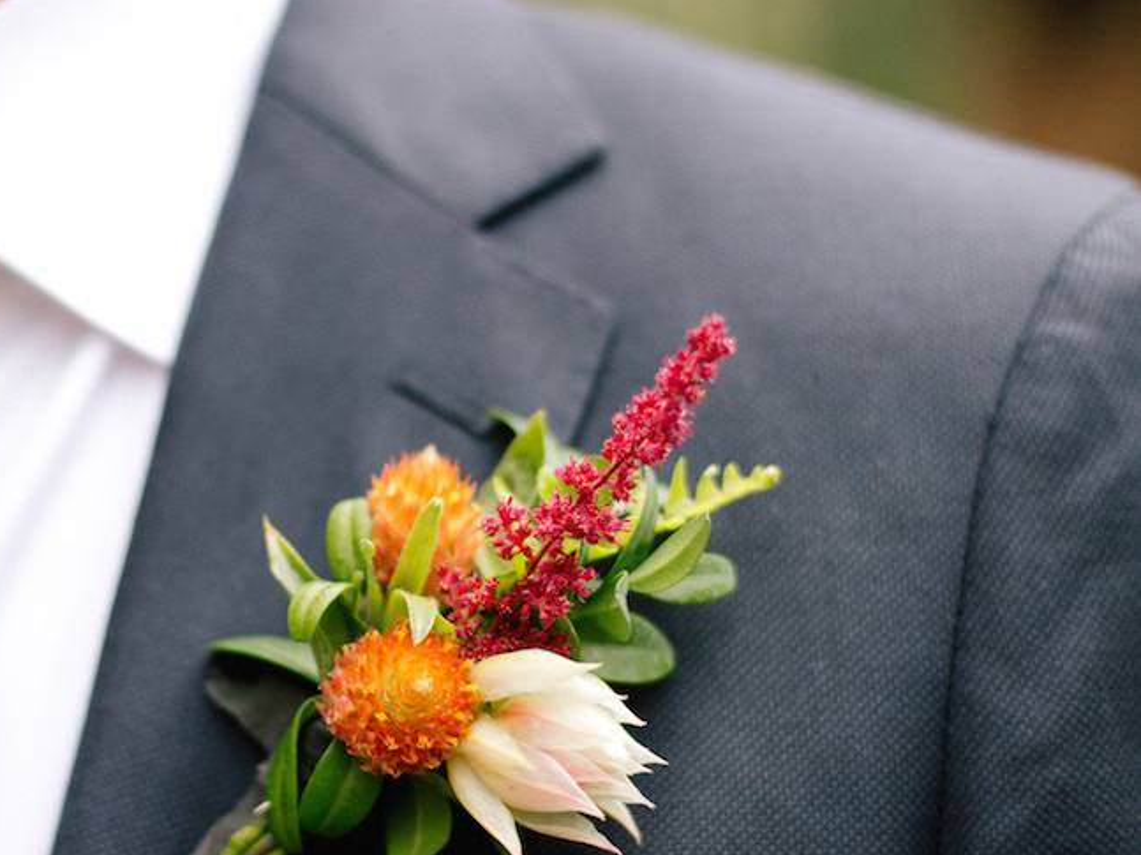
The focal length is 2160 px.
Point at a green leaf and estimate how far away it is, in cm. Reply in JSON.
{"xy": [288, 781], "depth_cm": 36.9}
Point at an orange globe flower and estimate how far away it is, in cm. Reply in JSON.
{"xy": [399, 700], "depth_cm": 34.6}
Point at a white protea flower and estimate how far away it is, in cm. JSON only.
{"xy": [549, 753], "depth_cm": 34.5}
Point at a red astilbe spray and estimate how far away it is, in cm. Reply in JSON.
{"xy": [579, 513], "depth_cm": 34.7}
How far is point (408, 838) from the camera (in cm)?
36.9
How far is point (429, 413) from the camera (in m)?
0.423
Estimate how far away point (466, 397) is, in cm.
42.3
